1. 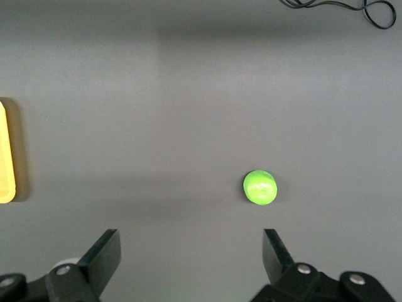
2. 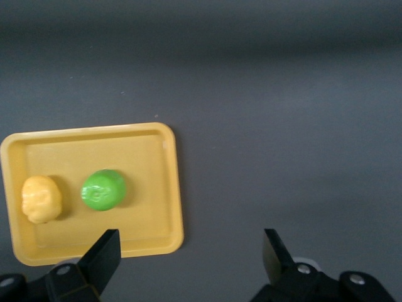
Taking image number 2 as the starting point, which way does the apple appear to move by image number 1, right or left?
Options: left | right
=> right
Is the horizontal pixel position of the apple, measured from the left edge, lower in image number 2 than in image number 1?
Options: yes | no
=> yes
